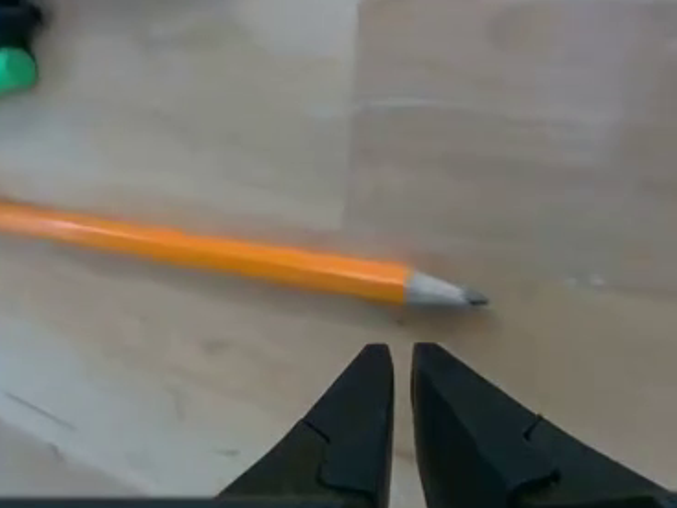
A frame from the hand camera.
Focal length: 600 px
- How far is the orange pencil at pixel (168,247) from me, looking through this camera? Report lengths in m. Just the number.
= 0.136
- How far is the spot at pixel (519,492) from me, looking through this camera? Report lengths in m. Just the number.
= 0.059
- How far is the spot at pixel (457,306) from me, looking through this camera? Report lengths in m. Just the number.
= 0.110
- How far is the spot at pixel (275,317) from me, looking through this camera? Report lengths in m. Just the number.
= 0.132
- How far is the spot at pixel (436,118) from me, looking through this camera? Report lengths in m. Just the number.
= 0.103
